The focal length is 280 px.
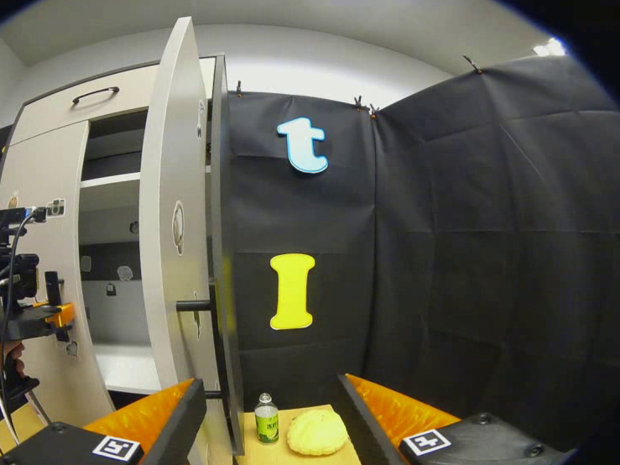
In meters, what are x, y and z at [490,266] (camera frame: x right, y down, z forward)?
(0.495, 0.084, 0.607)

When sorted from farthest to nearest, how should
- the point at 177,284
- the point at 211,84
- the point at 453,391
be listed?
the point at 453,391 > the point at 211,84 > the point at 177,284

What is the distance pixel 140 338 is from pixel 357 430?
2.429 feet

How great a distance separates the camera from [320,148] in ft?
3.144

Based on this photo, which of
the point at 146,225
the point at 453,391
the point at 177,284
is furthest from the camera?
the point at 453,391

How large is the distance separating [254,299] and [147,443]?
2.608 ft

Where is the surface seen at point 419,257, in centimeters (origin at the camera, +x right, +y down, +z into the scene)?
(35.6, 8.1, 82.1)

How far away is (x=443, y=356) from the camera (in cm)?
66.6

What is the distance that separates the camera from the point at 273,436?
51.9 cm

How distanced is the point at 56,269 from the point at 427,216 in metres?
0.961

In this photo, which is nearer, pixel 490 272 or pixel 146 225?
pixel 146 225

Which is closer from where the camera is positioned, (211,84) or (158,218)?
(158,218)

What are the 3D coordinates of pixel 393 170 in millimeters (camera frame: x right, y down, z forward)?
(315, -261, 945)

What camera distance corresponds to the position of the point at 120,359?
0.456 m

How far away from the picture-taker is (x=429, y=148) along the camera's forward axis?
2.676ft

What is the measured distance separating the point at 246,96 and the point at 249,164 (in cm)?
36.4

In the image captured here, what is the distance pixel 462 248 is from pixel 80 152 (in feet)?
3.084

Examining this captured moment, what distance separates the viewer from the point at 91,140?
0.429 metres

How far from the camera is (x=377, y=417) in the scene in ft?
0.293

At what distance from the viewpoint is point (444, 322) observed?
69.6cm

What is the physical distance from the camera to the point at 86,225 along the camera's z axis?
1.859 ft

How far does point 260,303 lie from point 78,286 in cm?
58.7

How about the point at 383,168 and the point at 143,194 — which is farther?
the point at 383,168
